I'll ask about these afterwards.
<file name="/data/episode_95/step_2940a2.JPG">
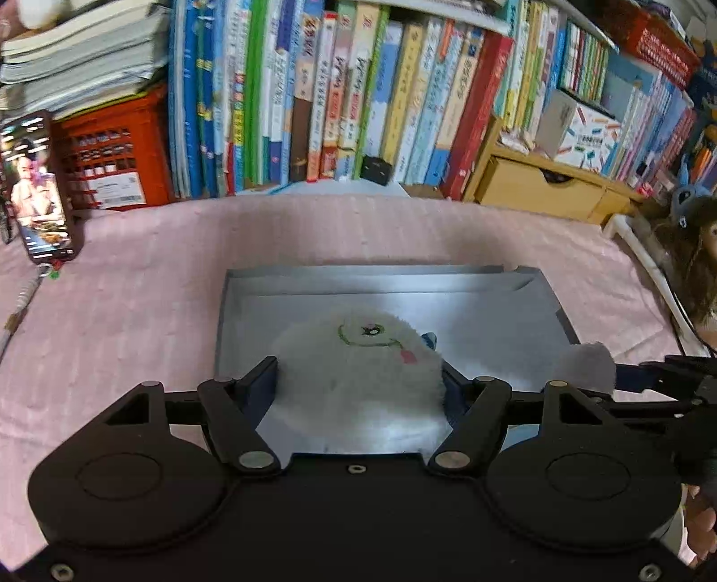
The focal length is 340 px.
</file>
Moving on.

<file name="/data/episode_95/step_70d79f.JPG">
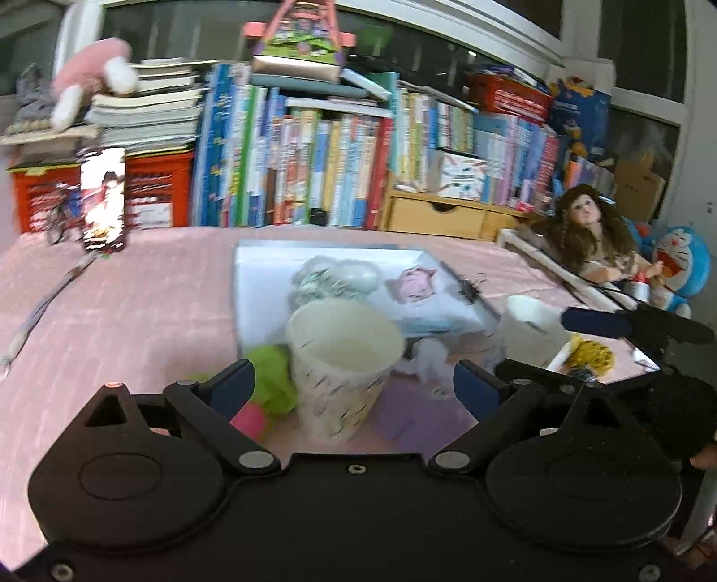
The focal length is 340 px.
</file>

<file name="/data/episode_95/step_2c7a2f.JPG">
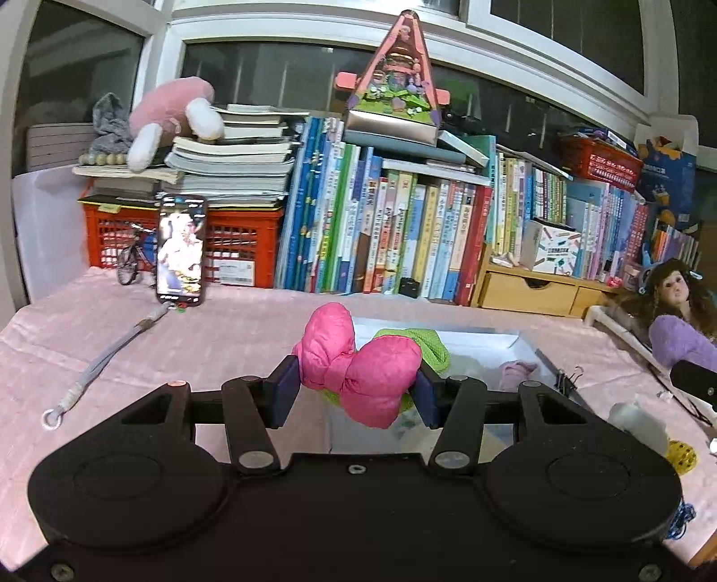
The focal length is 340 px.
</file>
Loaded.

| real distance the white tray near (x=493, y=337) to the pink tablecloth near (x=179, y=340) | 42.7 centimeters |
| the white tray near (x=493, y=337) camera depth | 45.8 centimeters |
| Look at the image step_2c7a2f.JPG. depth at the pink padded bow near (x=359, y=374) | 12.8 centimeters |
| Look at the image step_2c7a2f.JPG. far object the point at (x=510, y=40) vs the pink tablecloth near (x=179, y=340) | the point at (x=510, y=40) |
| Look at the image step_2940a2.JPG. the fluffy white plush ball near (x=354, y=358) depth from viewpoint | 12.7 centimeters |
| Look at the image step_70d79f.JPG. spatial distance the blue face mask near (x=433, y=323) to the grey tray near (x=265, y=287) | 20.6 centimeters |
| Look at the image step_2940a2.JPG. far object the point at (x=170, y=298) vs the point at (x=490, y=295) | the point at (x=490, y=295) |
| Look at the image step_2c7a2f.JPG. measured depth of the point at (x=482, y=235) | 56.7 centimeters |
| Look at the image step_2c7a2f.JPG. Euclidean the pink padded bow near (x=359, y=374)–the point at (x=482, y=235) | 50.7 centimeters |
